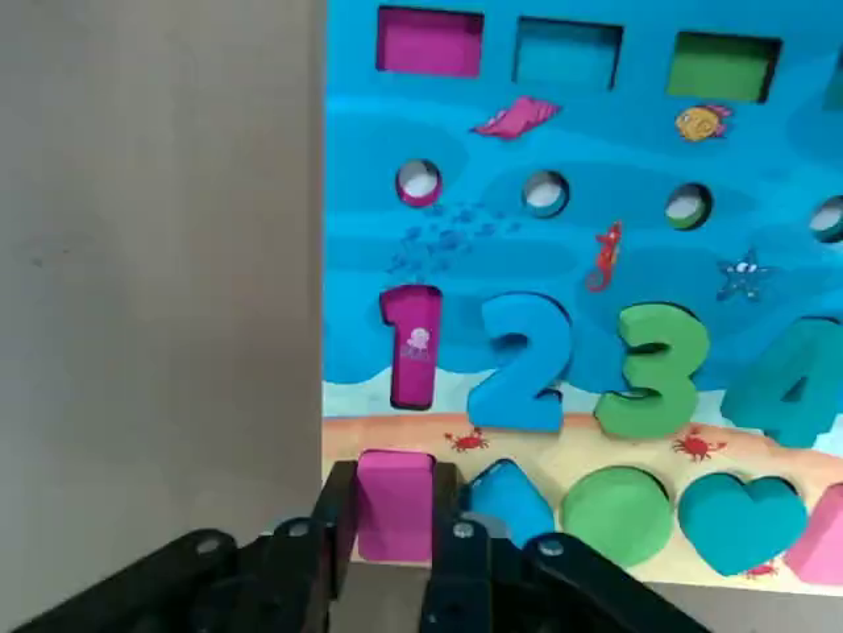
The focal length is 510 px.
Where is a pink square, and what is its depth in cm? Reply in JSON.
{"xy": [395, 508], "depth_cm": 14.4}
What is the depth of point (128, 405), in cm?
16.0
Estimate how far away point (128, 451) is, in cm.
16.5
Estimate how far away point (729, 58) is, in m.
0.11
